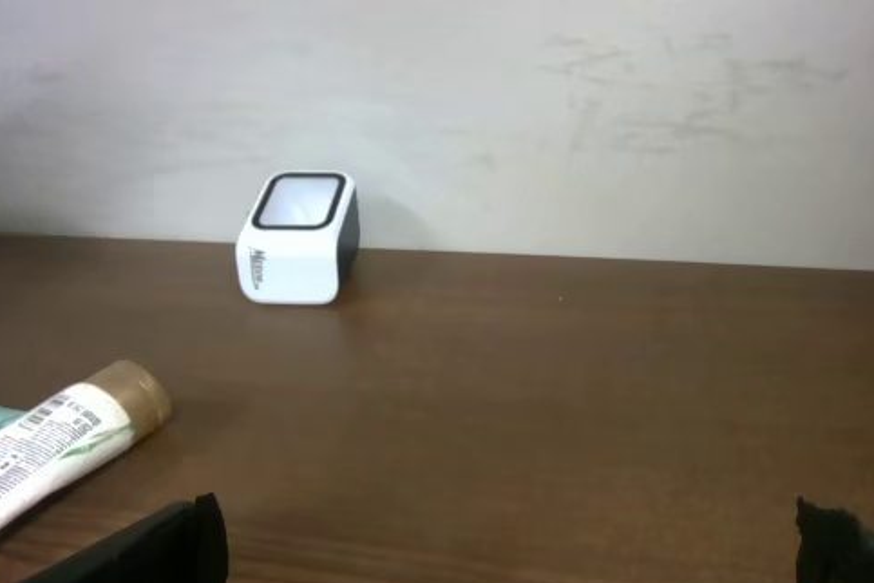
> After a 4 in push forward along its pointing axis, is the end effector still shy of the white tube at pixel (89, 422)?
yep
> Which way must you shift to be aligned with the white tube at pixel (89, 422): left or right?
left
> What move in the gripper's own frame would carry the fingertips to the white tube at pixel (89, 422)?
left by 8.9 in, down by 4.5 in, forward by 7.8 in
